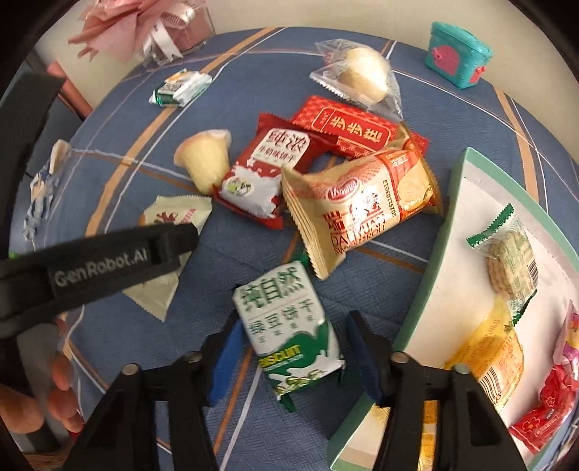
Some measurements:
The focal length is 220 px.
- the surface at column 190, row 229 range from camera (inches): 4.6
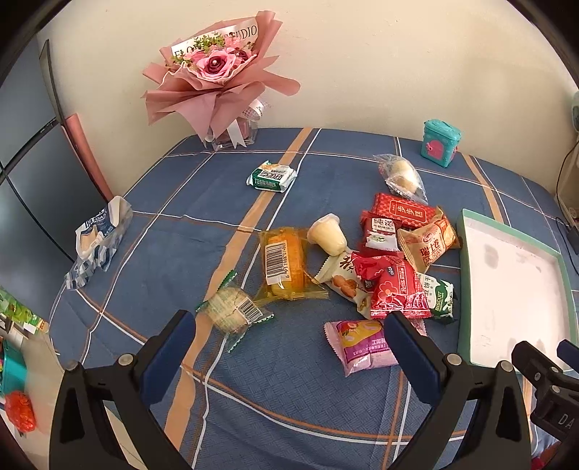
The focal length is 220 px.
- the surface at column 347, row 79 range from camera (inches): 16.7
